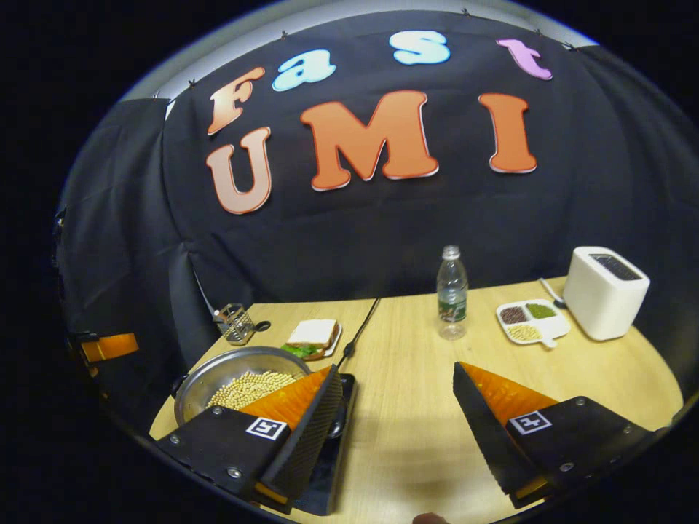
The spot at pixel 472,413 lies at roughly 8.6 cm from the camera.
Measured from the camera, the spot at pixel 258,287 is 90.4 cm away.
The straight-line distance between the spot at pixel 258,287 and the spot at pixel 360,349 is 58.2 cm.
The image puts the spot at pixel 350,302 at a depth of 71.6 cm.
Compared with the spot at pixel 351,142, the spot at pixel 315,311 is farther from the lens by 11.8 cm.
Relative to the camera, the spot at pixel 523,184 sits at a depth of 52.1 cm.
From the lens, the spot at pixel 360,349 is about 48.9 cm away.
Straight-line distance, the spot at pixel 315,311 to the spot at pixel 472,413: 64.3 cm.
